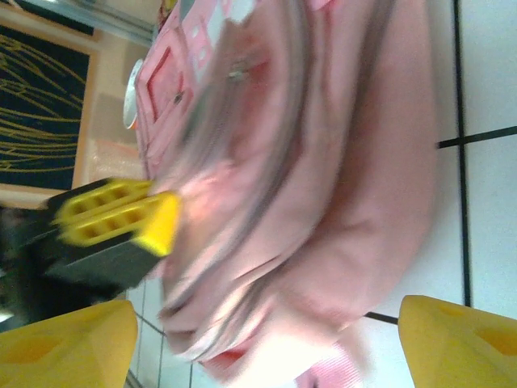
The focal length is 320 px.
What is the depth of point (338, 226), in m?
0.173
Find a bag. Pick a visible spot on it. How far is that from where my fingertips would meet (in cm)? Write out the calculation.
Where the fingertips would meet: pixel (265, 315), depth: about 9.3 cm
Bag: pixel (296, 153), depth: about 17.7 cm
Ahead = object depth - fingertip depth = 17.7 - 9.3 = 8.4 cm
Right of the fingertips: about 1.9 cm
Down from the fingertips: about -5.8 cm
Straight-line distance = sqrt(ahead^2 + right^2 + down^2) = sqrt(8.4^2 + 1.9^2 + (-5.8)^2) = 10.4 cm
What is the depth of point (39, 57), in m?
0.646
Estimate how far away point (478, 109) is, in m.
0.162
